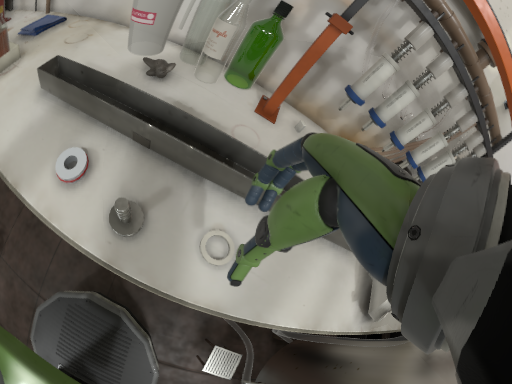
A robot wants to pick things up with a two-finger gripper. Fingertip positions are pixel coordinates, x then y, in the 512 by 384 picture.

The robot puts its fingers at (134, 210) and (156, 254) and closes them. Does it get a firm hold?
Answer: No

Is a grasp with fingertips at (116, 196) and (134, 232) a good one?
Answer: Yes

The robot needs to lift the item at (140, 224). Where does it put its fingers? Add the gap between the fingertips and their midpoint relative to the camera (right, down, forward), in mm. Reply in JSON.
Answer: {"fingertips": [[113, 233], [137, 197]], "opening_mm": 56, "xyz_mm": [-159, 28, 200]}

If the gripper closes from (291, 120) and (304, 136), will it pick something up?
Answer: Yes

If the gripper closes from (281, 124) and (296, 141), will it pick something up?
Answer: No

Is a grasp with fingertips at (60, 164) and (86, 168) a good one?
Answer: No

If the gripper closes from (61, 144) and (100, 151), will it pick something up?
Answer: No

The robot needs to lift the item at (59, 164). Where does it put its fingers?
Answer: [[52, 181], [93, 154]]

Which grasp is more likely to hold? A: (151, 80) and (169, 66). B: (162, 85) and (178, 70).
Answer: A

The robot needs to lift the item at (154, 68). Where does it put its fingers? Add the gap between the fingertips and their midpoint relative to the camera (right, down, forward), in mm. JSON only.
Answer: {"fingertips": [[145, 77], [177, 70]], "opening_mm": 87, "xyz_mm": [-211, -267, 349]}

